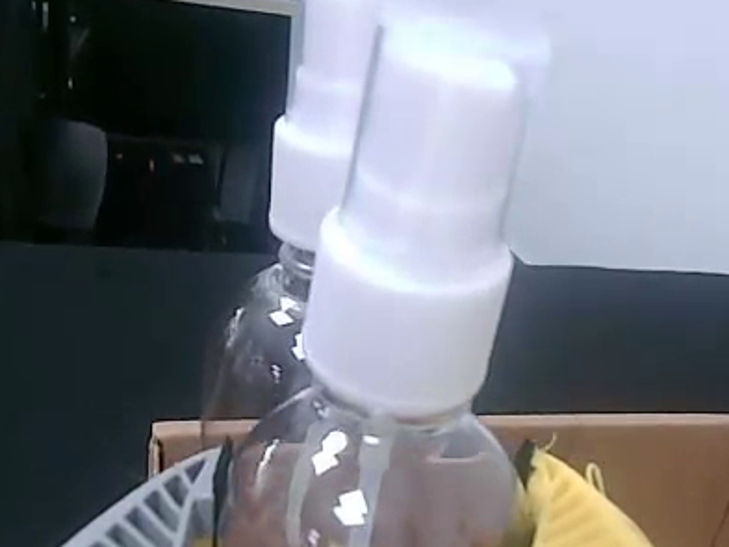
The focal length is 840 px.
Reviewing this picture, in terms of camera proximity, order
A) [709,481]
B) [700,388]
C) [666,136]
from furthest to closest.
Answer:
1. [666,136]
2. [700,388]
3. [709,481]

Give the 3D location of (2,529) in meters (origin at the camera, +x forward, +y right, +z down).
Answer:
(0.226, -0.099, 0.070)

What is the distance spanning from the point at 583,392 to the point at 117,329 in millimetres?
194

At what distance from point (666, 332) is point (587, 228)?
0.748 meters

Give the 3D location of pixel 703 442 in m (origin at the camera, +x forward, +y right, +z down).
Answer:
(0.216, 0.086, 0.043)

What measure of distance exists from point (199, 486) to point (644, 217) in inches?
39.87

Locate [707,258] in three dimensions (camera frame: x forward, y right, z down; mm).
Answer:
(965, 385, -16)

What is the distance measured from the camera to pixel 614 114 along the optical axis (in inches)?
42.84

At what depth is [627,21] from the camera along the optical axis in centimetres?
106.6

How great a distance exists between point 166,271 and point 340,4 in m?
0.295

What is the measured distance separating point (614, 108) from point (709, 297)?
66.8cm

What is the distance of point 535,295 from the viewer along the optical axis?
1.428 ft

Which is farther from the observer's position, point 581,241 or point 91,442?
point 581,241

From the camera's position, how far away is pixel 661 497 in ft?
0.735

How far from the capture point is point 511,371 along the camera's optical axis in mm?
360

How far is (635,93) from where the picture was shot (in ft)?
3.467

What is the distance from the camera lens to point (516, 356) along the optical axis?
37.3 cm

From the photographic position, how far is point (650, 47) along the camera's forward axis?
103.3 centimetres

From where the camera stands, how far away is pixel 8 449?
0.257 metres

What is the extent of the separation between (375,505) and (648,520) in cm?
15.2

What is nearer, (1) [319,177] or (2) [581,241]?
(1) [319,177]

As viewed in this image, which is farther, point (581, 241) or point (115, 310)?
point (581, 241)

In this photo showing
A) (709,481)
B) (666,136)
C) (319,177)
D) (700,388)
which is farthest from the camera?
(666,136)
